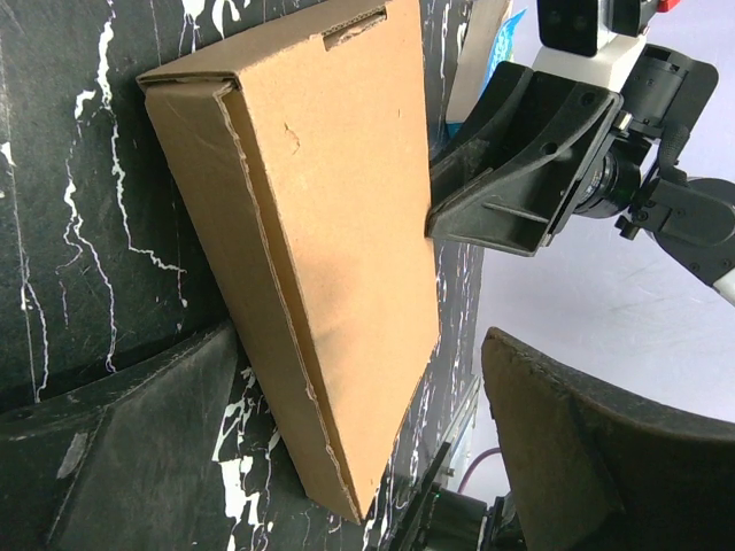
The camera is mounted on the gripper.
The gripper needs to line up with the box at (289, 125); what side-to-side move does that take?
left: 1.6 centimetres
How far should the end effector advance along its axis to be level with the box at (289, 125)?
2.2 centimetres
